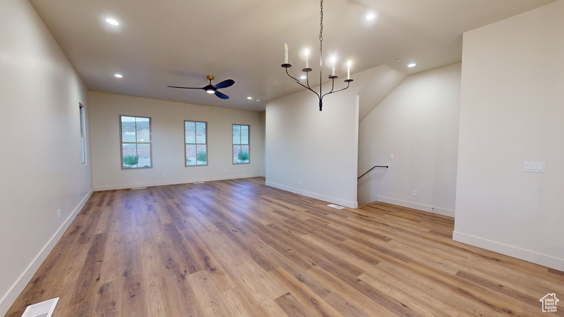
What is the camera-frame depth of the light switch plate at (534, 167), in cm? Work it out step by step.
Edges: (523, 166), (545, 167)
Actual size parallel to the image plane: about 25.2 cm
Apparent size = sqrt((545 - 523)^2 + (167 - 166)^2) = 22 px
Focal length: about 210 px
Depth = focal length * actual size / apparent size = 210 * 25.2 / 22 = 240.5 cm
